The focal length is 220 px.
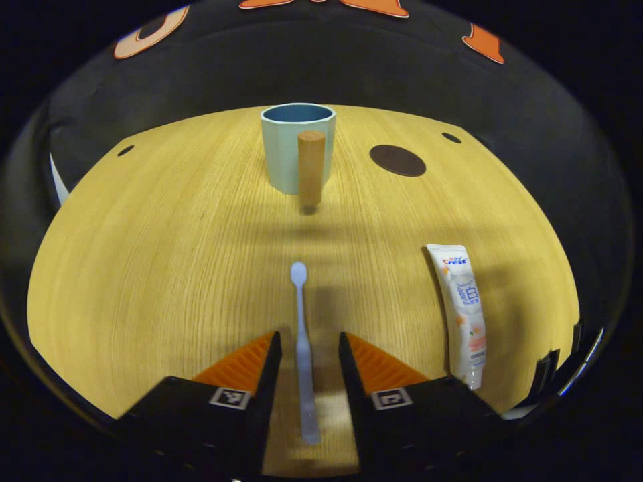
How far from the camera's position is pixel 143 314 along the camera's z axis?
0.504 feet

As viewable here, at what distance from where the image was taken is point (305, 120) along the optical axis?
23.2 centimetres

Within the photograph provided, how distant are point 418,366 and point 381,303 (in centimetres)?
8.1

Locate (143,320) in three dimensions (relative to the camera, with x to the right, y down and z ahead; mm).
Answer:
(-182, 92, 149)

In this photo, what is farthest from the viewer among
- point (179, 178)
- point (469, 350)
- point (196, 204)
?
point (179, 178)

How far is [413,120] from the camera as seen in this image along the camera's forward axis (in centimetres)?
46.8

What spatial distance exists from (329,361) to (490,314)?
7.54 inches

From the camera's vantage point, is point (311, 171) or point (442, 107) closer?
point (311, 171)

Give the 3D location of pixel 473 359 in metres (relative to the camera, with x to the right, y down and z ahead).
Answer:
(0.131, 0.112, 0.120)

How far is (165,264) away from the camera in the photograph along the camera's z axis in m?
0.191

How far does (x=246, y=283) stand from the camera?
0.190m

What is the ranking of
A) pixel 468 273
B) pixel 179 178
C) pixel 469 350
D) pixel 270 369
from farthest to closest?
pixel 179 178 → pixel 468 273 → pixel 469 350 → pixel 270 369

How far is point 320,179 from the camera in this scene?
7.56 inches

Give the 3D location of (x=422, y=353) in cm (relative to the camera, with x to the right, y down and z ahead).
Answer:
(9.4, 11.7, 15.8)

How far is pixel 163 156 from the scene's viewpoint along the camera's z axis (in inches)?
12.55

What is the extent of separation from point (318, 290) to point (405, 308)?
0.085 metres

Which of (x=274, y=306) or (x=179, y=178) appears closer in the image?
(x=274, y=306)

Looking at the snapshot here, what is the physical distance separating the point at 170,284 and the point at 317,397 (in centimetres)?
18.5

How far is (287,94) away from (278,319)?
0.574 m

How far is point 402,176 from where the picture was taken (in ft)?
0.984

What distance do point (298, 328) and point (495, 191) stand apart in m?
0.441

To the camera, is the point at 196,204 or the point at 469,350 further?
the point at 196,204

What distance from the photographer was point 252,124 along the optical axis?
387mm
